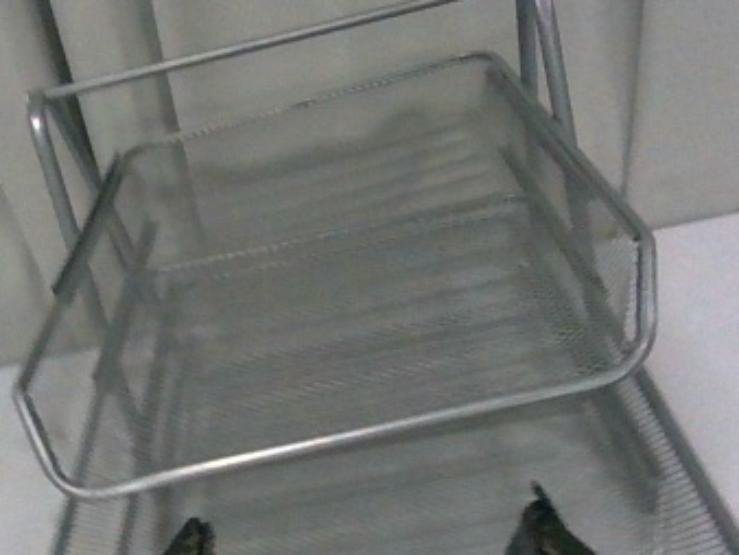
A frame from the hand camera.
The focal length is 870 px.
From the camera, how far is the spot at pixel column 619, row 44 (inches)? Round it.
25
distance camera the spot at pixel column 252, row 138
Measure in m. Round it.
0.64
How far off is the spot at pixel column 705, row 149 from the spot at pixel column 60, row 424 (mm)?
526
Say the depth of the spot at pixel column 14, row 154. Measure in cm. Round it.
61
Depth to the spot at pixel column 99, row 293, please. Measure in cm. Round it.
47
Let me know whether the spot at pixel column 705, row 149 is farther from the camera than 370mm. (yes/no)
Yes.
